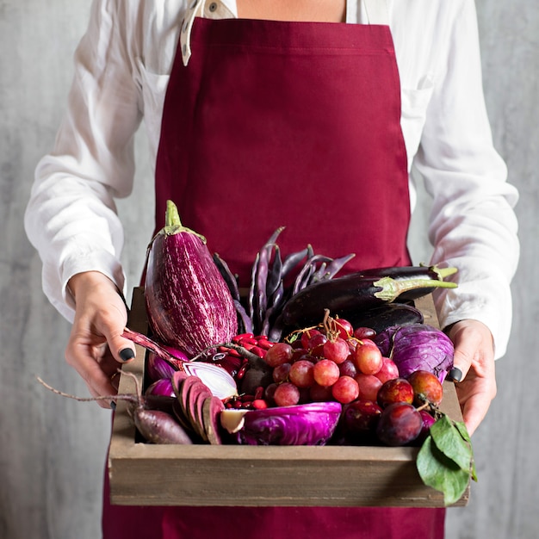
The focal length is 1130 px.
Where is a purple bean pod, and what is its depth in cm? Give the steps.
Pixel: (275, 273)
Opposite edges: (269, 297), (278, 245)
Size in pixels = sqrt((278 - 269)^2 + (297 - 245)^2) = 53 px
True size ≈ 6.3 cm
Depth = focal length * true size / size in pixels = 1130 * 6.3 / 53 = 134.3 cm
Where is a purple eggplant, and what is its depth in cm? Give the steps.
Pixel: (352, 296)
Opposite edges: (283, 310), (454, 282)
Size in pixels = sqrt((454 - 283)^2 + (310 - 282)^2) = 173 px
True size ≈ 18.6 cm
Depth = focal length * true size / size in pixels = 1130 * 18.6 / 173 = 121.5 cm
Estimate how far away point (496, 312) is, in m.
1.336
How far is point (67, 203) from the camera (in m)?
1.458
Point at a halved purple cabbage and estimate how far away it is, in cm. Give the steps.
Pixel: (290, 424)
Opposite edges: (236, 433), (338, 418)
Size in pixels = sqrt((338 - 236)^2 + (433 - 418)^2) = 103 px
True size ≈ 9.3 cm
Depth = focal length * true size / size in pixels = 1130 * 9.3 / 103 = 102.0 cm
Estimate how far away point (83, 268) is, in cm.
134.9
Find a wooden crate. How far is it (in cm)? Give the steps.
Pixel: (263, 464)
Opposite edges: (111, 451), (467, 487)
Size in pixels = sqrt((467 - 111)^2 + (487 - 451)^2) = 358 px
True size ≈ 32.0 cm
Depth = focal length * true size / size in pixels = 1130 * 32.0 / 358 = 101.0 cm
